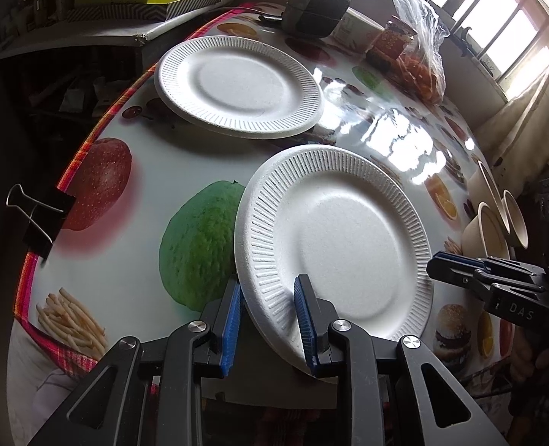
> Based on this photo, what's the distance between the surface at column 210, row 321 and the surface at column 140, row 326?
0.063 m
> Determine the distance from the surface at column 85, row 113 to the surface at column 141, row 92.
0.478 m
> Which is closer to the camera if you compare the surface at column 161, row 258 and the surface at column 141, row 92?
the surface at column 161, row 258
> distance camera the surface at column 140, row 326
0.109 m
> Which is at a greater distance from the camera, the surface at column 282, row 291 or the surface at column 210, row 321?
the surface at column 282, row 291
> Which is farther from the spot the photo was taken from, the surface at column 275, row 176 or the surface at column 85, row 113?
the surface at column 85, row 113
> Measure the straight-line distance from the surface at column 275, row 176 to the surface at column 161, row 258.
0.087 m
